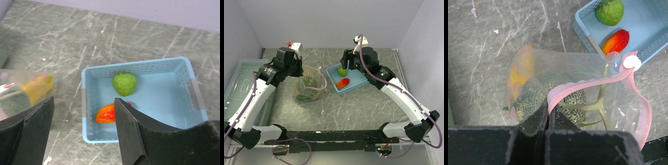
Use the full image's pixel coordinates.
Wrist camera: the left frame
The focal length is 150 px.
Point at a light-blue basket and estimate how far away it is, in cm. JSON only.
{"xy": [165, 99], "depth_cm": 45.0}
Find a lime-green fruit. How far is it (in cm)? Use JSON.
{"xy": [124, 83], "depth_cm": 41.9}
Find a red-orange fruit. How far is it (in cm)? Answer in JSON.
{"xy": [106, 113], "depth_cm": 42.6}
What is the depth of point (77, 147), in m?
0.45
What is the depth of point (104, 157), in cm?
42.8
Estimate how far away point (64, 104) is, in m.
0.51
